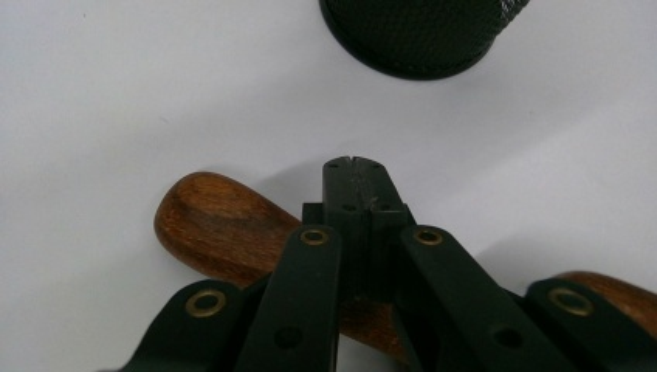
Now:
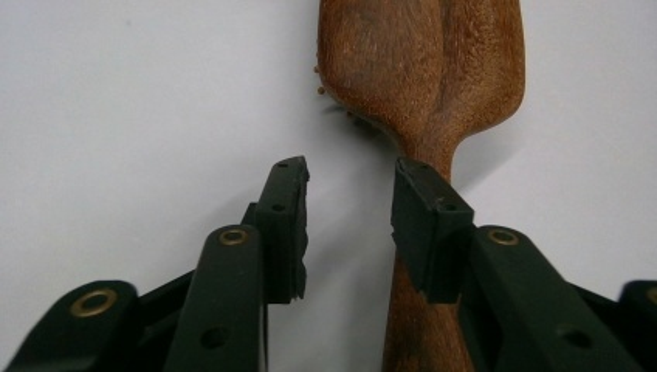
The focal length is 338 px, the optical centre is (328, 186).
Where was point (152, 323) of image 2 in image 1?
on the gripper
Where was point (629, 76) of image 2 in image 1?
out of view
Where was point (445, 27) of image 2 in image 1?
out of view
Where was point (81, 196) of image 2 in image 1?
out of view
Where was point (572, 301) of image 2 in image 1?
on the gripper
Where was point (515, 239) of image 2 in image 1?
on the gripper
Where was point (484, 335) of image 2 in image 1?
on the gripper
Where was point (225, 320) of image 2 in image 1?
on the gripper
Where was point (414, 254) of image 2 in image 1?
on the gripper
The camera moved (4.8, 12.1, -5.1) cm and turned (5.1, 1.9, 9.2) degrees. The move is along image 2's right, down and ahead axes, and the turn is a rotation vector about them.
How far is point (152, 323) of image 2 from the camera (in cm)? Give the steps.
In image 1: it moves with the camera, so can't triangulate
Estimated depth: about 6.5 cm
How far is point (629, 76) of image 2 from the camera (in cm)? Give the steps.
In image 1: out of view, so can't triangulate
Estimated depth: about 18.3 cm
